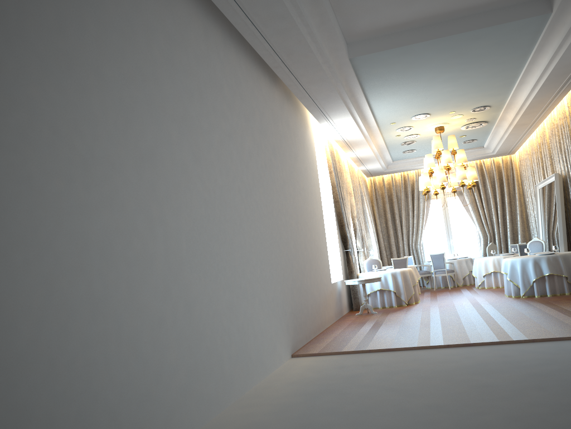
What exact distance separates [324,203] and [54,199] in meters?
9.20

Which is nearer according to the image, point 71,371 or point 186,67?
point 71,371

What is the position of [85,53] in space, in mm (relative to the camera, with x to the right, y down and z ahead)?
(-1353, -1085, 3347)

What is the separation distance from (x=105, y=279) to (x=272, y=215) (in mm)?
3876

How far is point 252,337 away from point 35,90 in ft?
11.7

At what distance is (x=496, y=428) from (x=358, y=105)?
7.50 metres

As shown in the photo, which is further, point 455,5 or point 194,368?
point 455,5

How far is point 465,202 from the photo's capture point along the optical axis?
17073 millimetres

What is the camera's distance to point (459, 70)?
8.81m

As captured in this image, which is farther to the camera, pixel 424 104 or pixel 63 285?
pixel 424 104

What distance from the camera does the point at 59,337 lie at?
2.76 m

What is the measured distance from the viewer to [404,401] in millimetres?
4240

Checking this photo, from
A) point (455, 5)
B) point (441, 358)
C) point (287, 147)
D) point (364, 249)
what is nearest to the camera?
point (441, 358)

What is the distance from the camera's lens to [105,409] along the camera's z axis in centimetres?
304

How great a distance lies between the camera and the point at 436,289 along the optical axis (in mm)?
15355

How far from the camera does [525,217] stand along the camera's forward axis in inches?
652

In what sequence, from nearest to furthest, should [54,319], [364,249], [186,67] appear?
[54,319] → [186,67] → [364,249]

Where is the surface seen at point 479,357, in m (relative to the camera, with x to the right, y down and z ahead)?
(2.17, 1.60, 5.55)

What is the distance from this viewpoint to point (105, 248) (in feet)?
10.7

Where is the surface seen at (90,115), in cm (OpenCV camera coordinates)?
(-130, -66, 330)

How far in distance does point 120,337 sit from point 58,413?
26.4 inches

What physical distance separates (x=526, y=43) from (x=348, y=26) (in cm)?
304

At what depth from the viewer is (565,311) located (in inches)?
309
